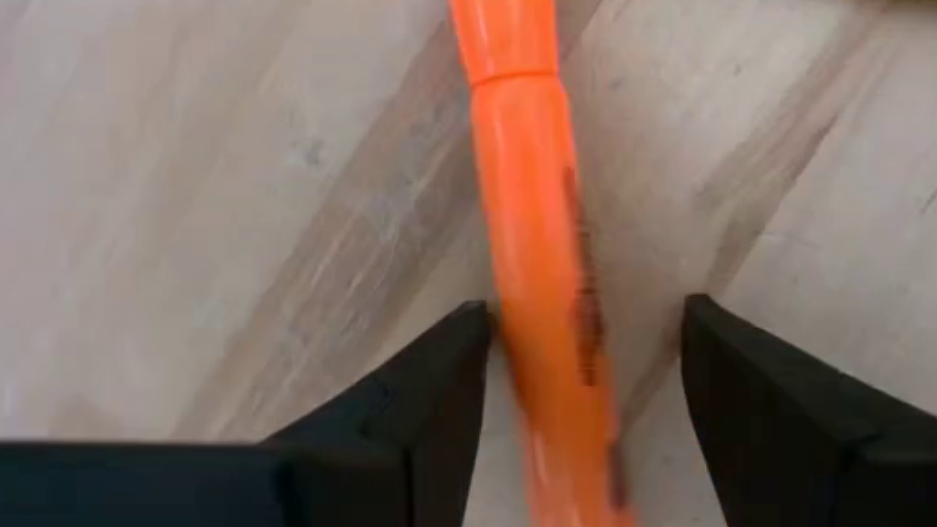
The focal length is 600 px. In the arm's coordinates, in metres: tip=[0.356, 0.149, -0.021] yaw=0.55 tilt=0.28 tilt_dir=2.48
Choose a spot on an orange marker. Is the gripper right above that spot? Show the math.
Orange marker: pixel (544, 236)
Where the gripper would land: (575, 320)
Offset right in the picture ≈ -0.004 m
Offset up in the picture ≈ 0.018 m
Picture right, in the arm's axes = (cos(yaw), sin(yaw)) = (cos(0.55), sin(0.55)) = (0.853, 0.523)
Picture up, in the arm's axes = (-sin(yaw), cos(yaw)) = (-0.523, 0.853)
Move = offset right × picture right + offset up × picture up = -0.004 × (0.853, 0.523) + 0.018 × (-0.523, 0.853) = (-0.013, 0.013) m
Target = tip + move = (0.356, 0.149) + (-0.013, 0.013) = (0.343, 0.162) m
Length of the move = √((-0.013)² + 0.013²) = 0.018 m
Lined up (within 0.02 m)? 0.018 < 0.02, so yes
